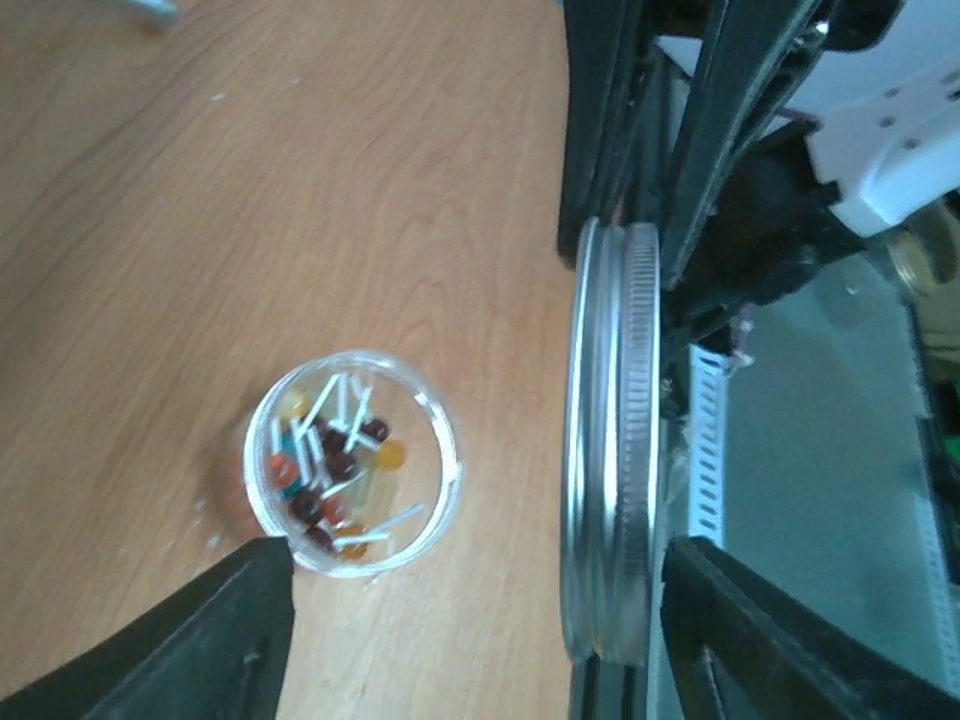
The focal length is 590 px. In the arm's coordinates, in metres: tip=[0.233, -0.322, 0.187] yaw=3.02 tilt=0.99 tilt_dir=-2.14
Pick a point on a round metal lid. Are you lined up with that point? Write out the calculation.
Round metal lid: at (608, 501)
Spot straight below the gripper: (478, 574)
Error right in the picture ≈ 0.004 m
Error up in the picture ≈ 0.009 m
Picture right, in the arm's axes = (cos(yaw), sin(yaw)) = (cos(3.02), sin(3.02)) = (-0.993, 0.121)
Picture up, in the arm's axes = (-sin(yaw), cos(yaw)) = (-0.121, -0.993)
Move = error right × picture right + error up × picture up = 0.004 × (-0.993, 0.121) + 0.009 × (-0.121, -0.993) = (-0.005, -0.008) m
Target = tip + move = (0.233, -0.322) + (-0.005, -0.008) = (0.228, -0.330) m
Length of the move = √((-0.005)² + (-0.008)²) = 0.009 m
Lined up (within 0.02 m)? 0.009 < 0.02, so yes
